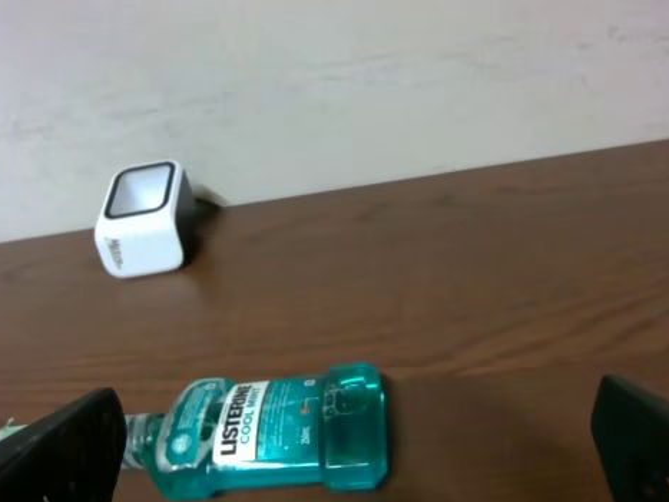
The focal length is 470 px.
After trading the spots of the teal plastic mouthwash bottle at x=290, y=431 and the white cube-shaped scanner at x=146, y=220, which way would the white cube-shaped scanner at x=146, y=220 have moved in the picture, right or left?

right

Drag the white cube-shaped scanner at x=146, y=220 horizontally toward the nearest side edge of the frame. Which of its sides is at the front, left or right?

left

If the two objects were slid sideways until they lined up along the camera's line of sight, which would be blocked from view, the teal plastic mouthwash bottle at x=290, y=431 or the white cube-shaped scanner at x=146, y=220?

the white cube-shaped scanner

